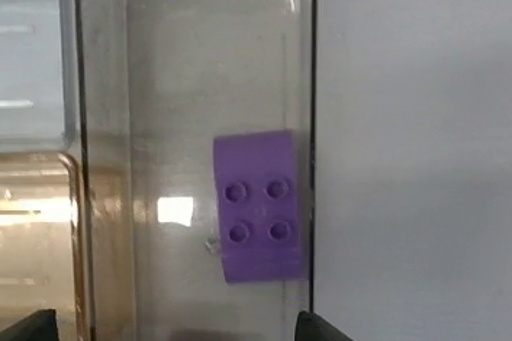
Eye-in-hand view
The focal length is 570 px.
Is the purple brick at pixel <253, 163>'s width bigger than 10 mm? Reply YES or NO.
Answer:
YES
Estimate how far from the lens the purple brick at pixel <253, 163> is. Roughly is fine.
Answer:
22 cm
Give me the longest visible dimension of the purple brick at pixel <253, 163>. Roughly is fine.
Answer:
6 cm
